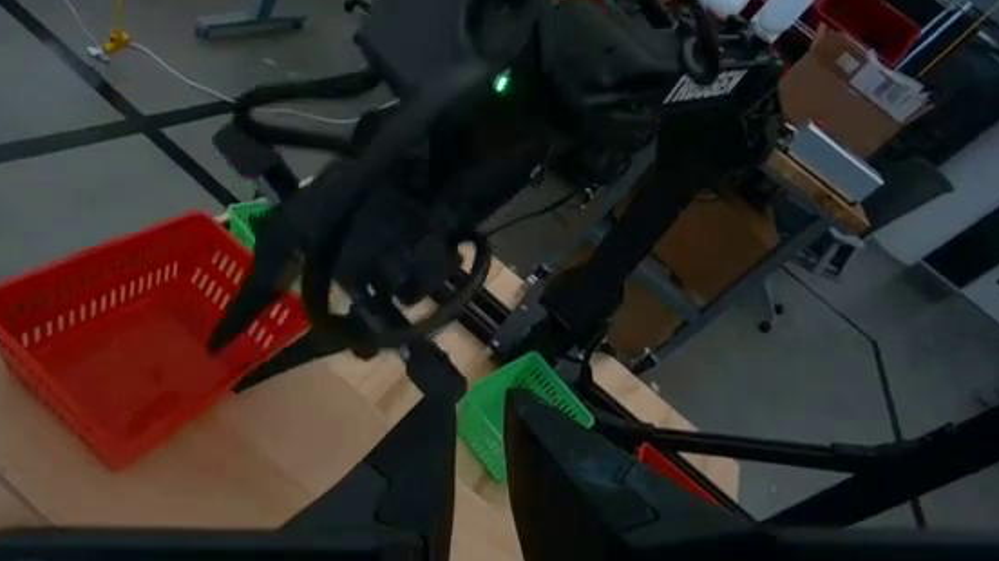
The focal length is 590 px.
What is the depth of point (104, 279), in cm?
34.9
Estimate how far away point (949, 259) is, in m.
4.971
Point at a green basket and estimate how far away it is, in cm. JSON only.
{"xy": [527, 373], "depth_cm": 73.8}
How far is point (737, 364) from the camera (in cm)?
302.0
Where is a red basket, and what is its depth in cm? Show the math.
Location: (100, 323)
Edges: (90, 249), (208, 406)
Apparent span = sqrt((208 - 90)**2 + (406 - 249)**2) = 196 px
Actual span ~ 11.4 cm
Depth = focal length * actual span / apparent span = 590 * 11.4 / 196 = 34.3 cm
